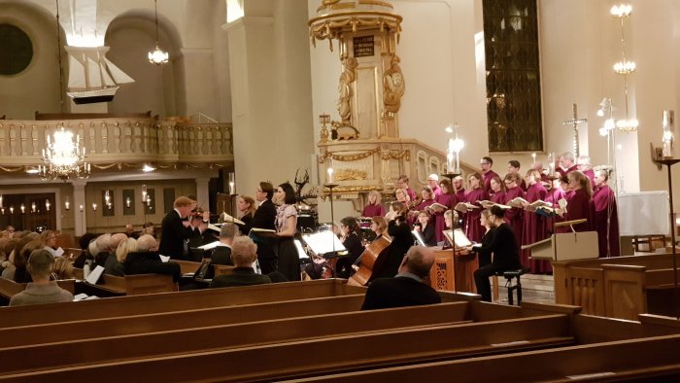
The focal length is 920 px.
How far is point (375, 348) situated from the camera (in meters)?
4.29

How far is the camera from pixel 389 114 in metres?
16.5

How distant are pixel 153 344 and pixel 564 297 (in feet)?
14.7

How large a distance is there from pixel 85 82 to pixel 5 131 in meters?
2.07

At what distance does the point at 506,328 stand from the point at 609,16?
52.7 ft

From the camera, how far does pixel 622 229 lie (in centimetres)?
1291

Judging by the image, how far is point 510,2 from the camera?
68.9 ft

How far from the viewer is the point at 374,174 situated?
604 inches

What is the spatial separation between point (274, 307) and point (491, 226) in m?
4.61

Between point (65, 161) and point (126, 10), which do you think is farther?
point (126, 10)

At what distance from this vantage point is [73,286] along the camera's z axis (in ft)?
25.8

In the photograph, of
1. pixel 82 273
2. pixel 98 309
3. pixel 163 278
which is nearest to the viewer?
pixel 98 309

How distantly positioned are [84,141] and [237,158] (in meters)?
3.66

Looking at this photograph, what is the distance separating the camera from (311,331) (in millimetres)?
4887

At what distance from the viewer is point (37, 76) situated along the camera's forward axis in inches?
971

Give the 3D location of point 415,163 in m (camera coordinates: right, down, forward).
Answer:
(1.28, -0.47, 15.58)

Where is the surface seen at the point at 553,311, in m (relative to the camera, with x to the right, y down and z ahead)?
(1.13, 0.64, 4.88)

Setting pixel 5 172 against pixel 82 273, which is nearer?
pixel 82 273

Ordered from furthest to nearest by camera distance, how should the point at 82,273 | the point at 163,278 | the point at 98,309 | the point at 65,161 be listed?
the point at 65,161, the point at 82,273, the point at 163,278, the point at 98,309

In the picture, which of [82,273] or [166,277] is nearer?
[166,277]

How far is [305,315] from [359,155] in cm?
964

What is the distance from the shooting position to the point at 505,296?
37.7ft

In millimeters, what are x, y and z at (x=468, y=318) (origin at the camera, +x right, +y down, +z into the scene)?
(760, 749, 5422)
